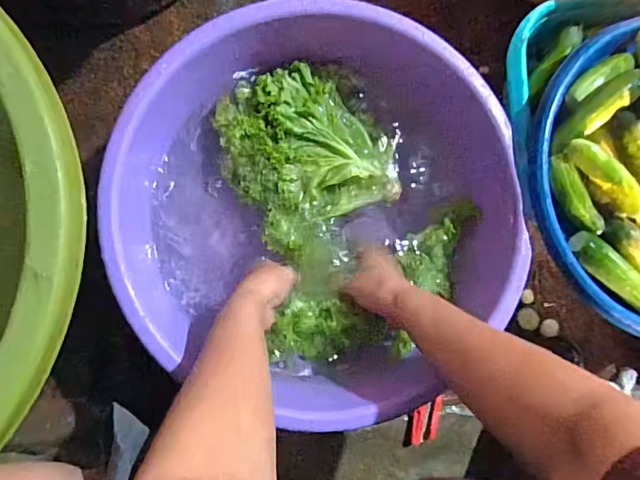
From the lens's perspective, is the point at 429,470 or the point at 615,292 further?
the point at 429,470

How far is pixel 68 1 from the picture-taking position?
55.6 centimetres

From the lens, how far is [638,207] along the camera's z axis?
0.502 m

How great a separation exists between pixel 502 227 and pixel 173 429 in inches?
15.20

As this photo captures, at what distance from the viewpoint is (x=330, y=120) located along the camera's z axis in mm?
548

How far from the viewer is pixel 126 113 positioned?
1.461 ft

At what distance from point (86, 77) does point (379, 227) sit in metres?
0.439

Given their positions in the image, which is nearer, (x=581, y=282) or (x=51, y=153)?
(x=51, y=153)

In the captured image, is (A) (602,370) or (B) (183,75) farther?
(A) (602,370)

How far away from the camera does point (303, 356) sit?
0.558 metres

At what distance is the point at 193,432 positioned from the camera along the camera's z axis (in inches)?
12.24

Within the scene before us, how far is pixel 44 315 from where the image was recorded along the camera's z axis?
1.074ft

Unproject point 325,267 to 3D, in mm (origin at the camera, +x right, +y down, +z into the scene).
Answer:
(7, 31, 544)

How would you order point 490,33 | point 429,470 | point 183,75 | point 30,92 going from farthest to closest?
point 490,33
point 429,470
point 183,75
point 30,92

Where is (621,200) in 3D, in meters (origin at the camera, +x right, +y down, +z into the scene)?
(0.325, -0.043, 0.500)

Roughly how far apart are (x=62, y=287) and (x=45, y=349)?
0.045m

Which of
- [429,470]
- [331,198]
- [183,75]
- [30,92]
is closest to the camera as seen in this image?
[30,92]

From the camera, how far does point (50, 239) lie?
0.333 metres

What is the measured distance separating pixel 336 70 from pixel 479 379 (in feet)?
1.234

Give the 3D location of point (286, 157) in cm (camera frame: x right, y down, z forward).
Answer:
(-3.8, -9.5, 53.3)

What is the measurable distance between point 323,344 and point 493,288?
0.204 meters

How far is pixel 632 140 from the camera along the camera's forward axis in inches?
19.45

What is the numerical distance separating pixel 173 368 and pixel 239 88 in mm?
315
